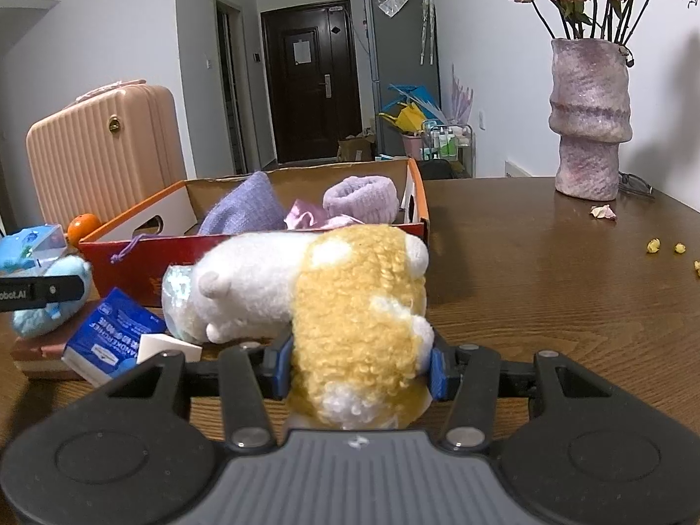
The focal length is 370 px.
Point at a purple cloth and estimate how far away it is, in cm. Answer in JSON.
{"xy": [250, 207], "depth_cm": 34.0}
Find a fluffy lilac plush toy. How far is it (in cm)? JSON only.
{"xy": [368, 198], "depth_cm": 39.3}
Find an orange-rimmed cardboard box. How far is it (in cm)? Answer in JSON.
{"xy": [174, 214], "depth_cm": 45.6}
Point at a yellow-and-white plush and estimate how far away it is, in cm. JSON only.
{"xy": [363, 334], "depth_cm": 10.8}
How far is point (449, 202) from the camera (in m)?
0.501
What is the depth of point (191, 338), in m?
0.234
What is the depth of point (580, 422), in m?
0.054
